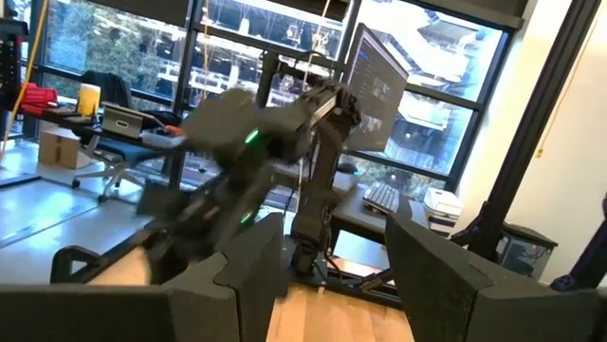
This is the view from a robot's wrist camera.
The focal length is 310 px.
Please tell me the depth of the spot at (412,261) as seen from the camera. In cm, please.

8cm.

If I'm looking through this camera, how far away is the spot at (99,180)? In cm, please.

289cm.

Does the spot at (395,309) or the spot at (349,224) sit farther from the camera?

The spot at (349,224).

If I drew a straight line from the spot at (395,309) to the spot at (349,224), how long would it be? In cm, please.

38cm.

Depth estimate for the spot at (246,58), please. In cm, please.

335cm.

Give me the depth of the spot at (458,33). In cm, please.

328cm.

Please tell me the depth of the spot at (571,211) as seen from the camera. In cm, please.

300cm.

